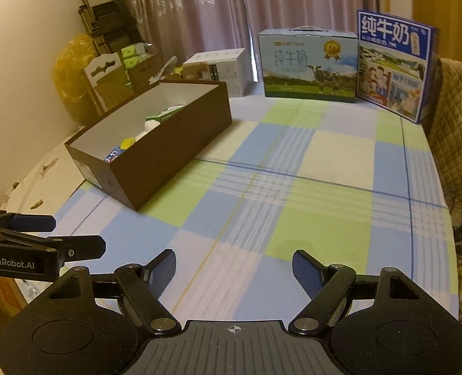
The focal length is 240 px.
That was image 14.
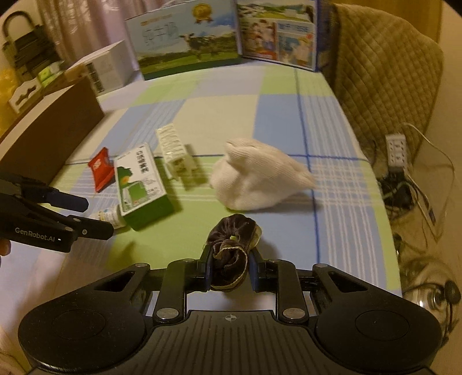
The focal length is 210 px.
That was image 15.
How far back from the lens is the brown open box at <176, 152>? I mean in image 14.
18.5 in

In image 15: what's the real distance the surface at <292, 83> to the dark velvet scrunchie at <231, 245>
15.5 in

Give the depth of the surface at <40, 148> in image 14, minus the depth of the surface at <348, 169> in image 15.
42.1 in

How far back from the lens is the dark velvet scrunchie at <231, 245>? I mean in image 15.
4.8 in

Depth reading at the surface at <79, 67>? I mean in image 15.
16.4 in

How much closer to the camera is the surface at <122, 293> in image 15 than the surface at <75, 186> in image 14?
37.3 in

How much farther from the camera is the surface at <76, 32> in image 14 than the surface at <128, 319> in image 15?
47.2 in

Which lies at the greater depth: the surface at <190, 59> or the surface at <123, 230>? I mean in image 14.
the surface at <190, 59>

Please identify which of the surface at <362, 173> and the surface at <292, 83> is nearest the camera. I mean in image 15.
the surface at <362, 173>

